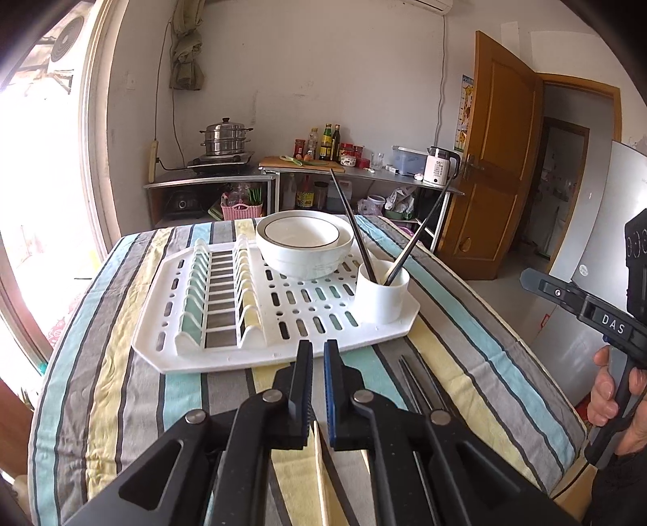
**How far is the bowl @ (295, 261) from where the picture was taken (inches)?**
13.4

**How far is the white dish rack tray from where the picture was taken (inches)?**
12.7

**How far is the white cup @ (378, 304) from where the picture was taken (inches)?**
12.0

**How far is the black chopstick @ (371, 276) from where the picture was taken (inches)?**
12.8

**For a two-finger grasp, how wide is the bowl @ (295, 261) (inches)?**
5.4

